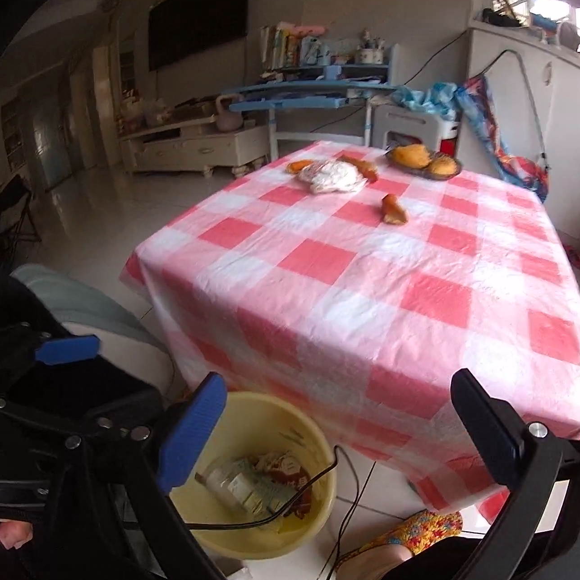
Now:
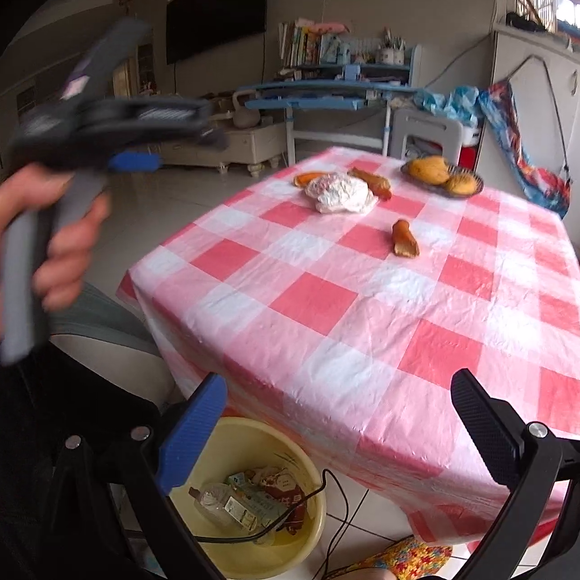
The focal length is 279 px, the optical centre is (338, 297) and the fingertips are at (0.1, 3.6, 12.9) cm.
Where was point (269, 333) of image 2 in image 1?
[280, 286]
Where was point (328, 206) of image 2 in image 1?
[322, 186]
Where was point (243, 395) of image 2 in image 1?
[251, 360]
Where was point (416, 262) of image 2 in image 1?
[405, 228]
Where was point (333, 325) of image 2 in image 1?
[337, 276]
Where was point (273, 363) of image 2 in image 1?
[286, 308]
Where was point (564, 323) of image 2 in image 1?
[546, 275]
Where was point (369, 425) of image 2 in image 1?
[380, 354]
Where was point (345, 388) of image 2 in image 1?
[354, 325]
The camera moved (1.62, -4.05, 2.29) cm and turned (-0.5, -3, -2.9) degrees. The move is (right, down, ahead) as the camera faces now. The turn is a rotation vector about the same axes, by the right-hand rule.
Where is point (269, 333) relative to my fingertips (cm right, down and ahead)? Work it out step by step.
Match in image 1: (280, 286)
Lens distortion: small
Corrected for the turn = (280, 286) rotated by (0.5, 3, 2.9) degrees = (296, 281)
Parallax in y = 281 − 333 = -52 px
Pixels from centre = 281 − 297 = -16 px
Depth = (focal length × move down − pixels from centre × move ahead) ÷ parallax = (279 × (-4.05) − (-16) × 2.29) ÷ (-52) = (-1129.95 − (-36.64)) ÷ (-52) = -1093.31 ÷ (-52) = 21.0 cm
Right of the camera = (x − centre x) × depth ÷ focal length = (269 − 338) × 21.0 ÷ 279 = -5.2 cm
Down from the camera = (y − centre y) × depth ÷ focal length = (333 − 297) × 21.0 ÷ 279 = 2.7 cm
Offset = (right, down, depth) − fingertips = (-5.2, 2.7, 21.0) − (0.1, 3.6, 12.9) = (-5.3, -0.9, 8.1) cm
If I closed now, would that point be between the fingertips? no
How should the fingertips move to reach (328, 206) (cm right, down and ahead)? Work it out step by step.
Match in image 1: (322, 186)
Lens distortion: too large to triangulate
Depth ≈ 32.4 cm
Right of the camera ≈ -1.3 cm
Down from the camera ≈ -11.0 cm
Offset = (right, down, depth) − fingertips = (-1.3, -11.0, 32.4) − (0.1, 3.6, 12.9) = (-1.4, -14.6, 19.5) cm
If I closed now, would that point be between the fingertips? no
